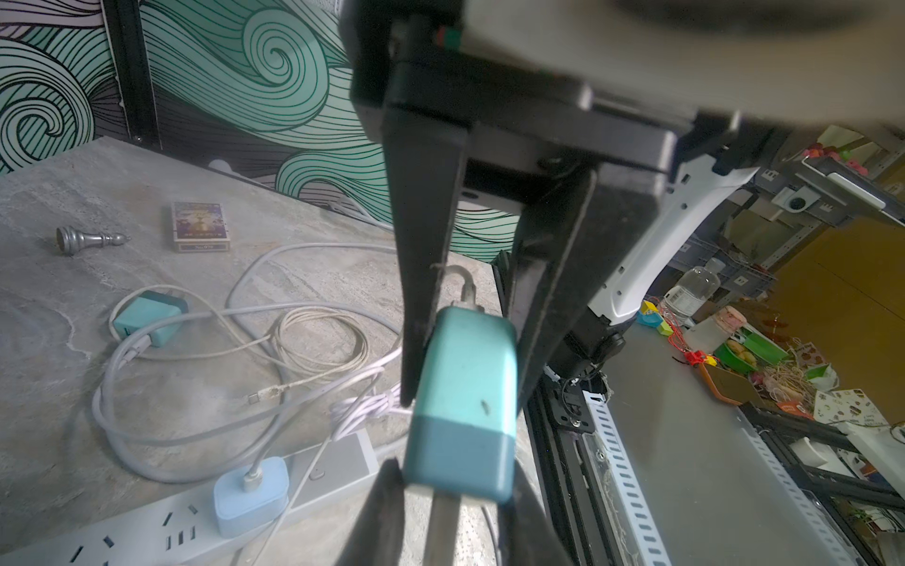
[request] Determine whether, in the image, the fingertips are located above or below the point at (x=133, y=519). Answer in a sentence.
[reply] The fingertips appear above the point at (x=133, y=519) in the image.
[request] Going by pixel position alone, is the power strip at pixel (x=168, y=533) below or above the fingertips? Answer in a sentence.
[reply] In the frame, the power strip at pixel (x=168, y=533) is below the fingertips.
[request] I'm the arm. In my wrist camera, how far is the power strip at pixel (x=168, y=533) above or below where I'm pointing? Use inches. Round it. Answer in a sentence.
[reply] To line the gripper up with the power strip at pixel (x=168, y=533) in its own frame, it must move 6 inches down.
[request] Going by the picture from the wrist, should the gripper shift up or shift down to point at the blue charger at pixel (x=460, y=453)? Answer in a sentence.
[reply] To aim directly at the blue charger at pixel (x=460, y=453), the end effector must shift, in its own camera frame, up.
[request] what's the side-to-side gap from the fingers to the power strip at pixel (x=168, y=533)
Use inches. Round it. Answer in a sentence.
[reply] Lining my fingers up with the power strip at pixel (x=168, y=533) takes a sideways move of 8 inches to the left.
